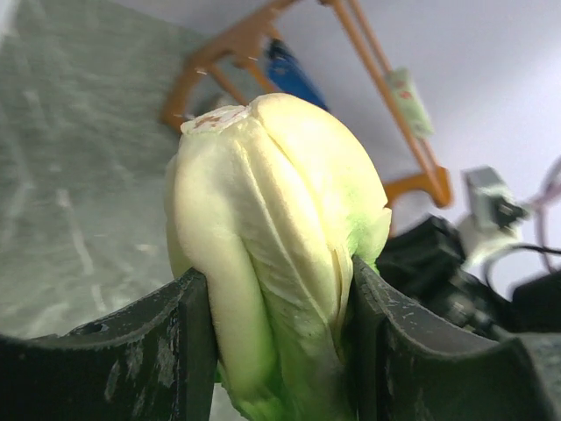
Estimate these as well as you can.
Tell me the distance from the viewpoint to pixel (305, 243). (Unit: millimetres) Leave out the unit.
103

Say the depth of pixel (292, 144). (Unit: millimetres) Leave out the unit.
109

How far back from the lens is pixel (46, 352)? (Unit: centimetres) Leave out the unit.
4.6

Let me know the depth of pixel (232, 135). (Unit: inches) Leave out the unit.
4.3

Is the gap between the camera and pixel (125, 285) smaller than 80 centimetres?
yes

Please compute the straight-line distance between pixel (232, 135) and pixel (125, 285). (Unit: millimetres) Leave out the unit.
406

